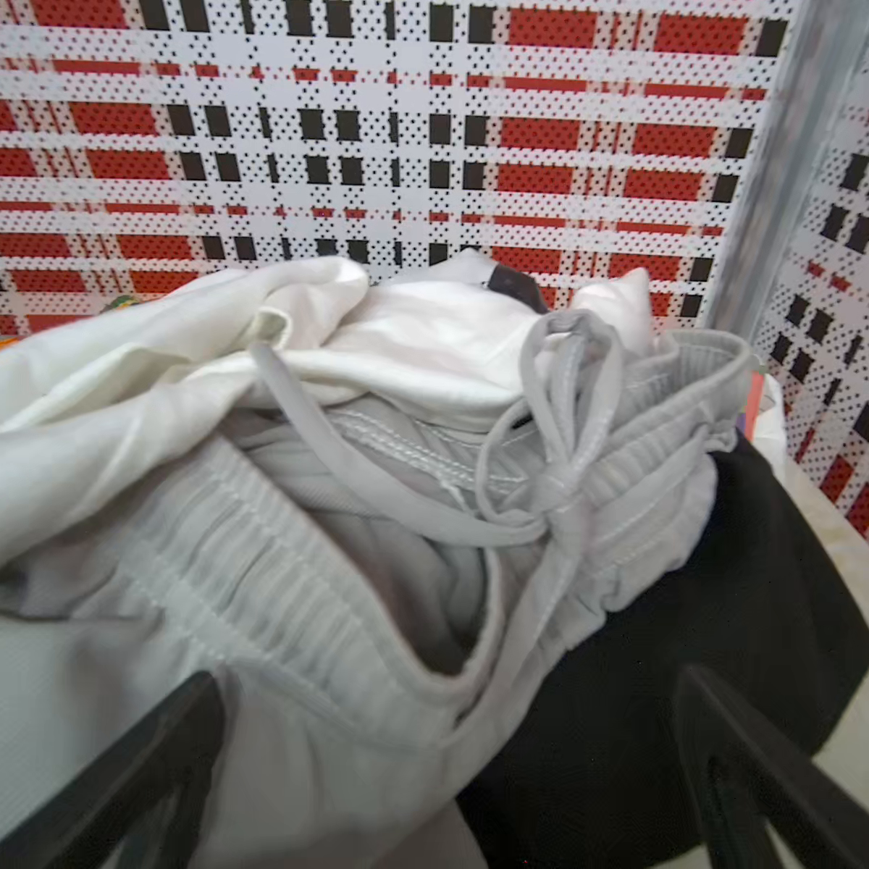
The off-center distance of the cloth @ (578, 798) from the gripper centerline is 3 centimetres to the right.
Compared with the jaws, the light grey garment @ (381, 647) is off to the left.
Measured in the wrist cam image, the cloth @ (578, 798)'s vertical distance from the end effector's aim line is 5 centimetres down.
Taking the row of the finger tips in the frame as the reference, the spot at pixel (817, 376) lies above it.
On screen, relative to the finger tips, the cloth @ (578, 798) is lower.
